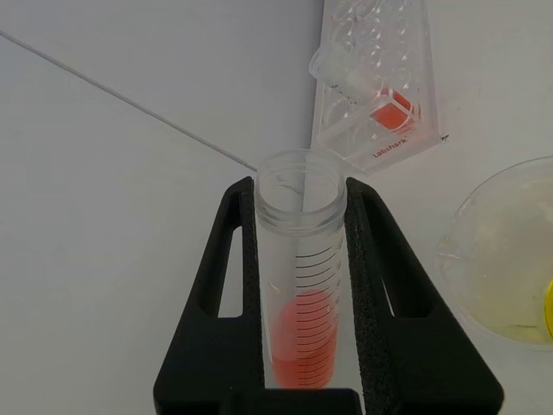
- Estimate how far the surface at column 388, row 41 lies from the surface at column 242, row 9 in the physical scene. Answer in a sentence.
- That's roughly 0.197 m.
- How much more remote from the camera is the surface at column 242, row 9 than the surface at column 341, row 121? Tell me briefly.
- Just about 0.149 m.
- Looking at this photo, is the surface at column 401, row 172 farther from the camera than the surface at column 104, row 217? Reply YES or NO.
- YES
